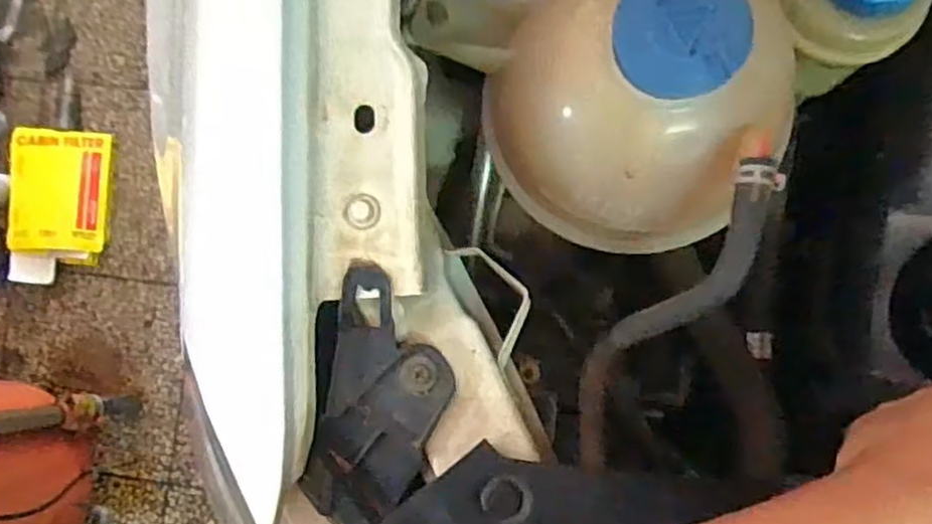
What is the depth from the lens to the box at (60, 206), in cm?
141.6
